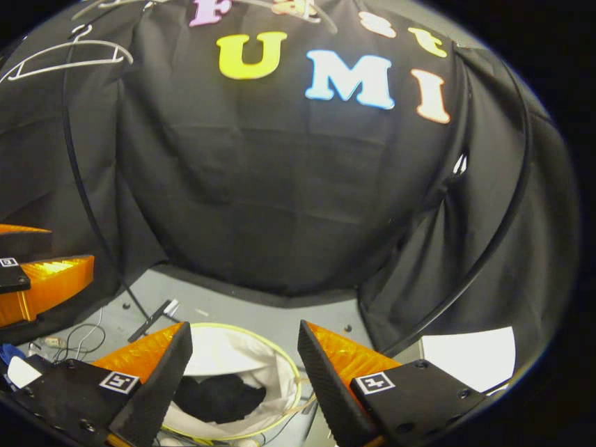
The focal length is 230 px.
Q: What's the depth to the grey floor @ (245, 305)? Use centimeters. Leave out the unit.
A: 108.3
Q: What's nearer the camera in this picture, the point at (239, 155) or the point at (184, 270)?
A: point at (239, 155)
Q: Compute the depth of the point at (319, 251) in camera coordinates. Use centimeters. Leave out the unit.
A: 102.0
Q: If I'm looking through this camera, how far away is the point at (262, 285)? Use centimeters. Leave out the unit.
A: 112.7
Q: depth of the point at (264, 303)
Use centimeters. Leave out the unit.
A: 112.5
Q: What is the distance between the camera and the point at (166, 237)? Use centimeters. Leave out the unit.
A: 93.3
